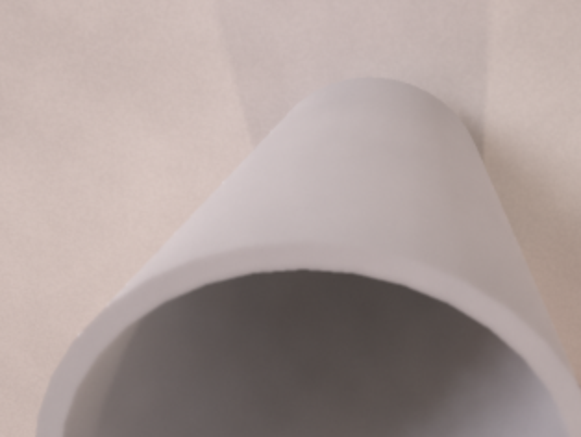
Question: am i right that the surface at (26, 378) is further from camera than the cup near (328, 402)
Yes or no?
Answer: Yes

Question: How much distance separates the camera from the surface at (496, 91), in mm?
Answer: 176 millimeters

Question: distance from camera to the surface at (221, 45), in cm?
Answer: 18.1 centimeters

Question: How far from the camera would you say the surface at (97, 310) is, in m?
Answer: 0.212 meters

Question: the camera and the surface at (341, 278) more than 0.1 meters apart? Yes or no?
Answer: Yes

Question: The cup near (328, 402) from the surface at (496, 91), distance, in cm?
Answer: 6.9 centimeters

